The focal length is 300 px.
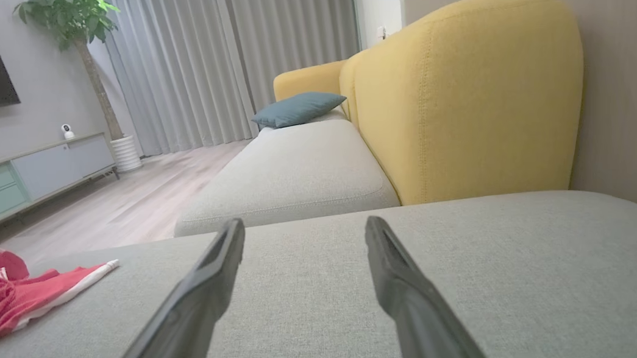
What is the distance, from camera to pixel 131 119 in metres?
3.807

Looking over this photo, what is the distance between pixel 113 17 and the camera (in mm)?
3196

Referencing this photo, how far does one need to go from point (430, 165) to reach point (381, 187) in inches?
5.59

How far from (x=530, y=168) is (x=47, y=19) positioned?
150.92 inches

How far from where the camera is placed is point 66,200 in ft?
8.178

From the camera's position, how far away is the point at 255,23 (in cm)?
350.2

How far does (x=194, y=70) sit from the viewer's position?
365.0cm

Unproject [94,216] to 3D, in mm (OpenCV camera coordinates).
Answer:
(-1518, 251, 1919)

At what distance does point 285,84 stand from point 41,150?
2057 millimetres

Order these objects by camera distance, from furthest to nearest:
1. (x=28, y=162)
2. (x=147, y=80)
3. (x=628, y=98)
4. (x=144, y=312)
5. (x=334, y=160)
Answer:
1. (x=147, y=80)
2. (x=28, y=162)
3. (x=334, y=160)
4. (x=628, y=98)
5. (x=144, y=312)

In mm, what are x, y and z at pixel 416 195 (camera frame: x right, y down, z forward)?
(205, 36, 642)

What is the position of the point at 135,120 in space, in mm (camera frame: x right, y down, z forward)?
(-2389, -771, 3837)

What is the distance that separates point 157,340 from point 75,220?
97.38 inches

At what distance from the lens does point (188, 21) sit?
348.5 centimetres

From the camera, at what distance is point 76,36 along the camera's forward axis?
2.875m

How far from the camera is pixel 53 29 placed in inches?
107.20

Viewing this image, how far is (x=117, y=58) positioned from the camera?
3603mm

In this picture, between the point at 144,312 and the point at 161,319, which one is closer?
the point at 161,319

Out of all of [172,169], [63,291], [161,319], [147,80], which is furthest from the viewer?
[147,80]

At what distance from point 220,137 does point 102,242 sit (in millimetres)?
2554

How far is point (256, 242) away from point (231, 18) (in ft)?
12.174

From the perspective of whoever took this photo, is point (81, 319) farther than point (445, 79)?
No

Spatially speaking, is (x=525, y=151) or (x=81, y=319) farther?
(x=525, y=151)
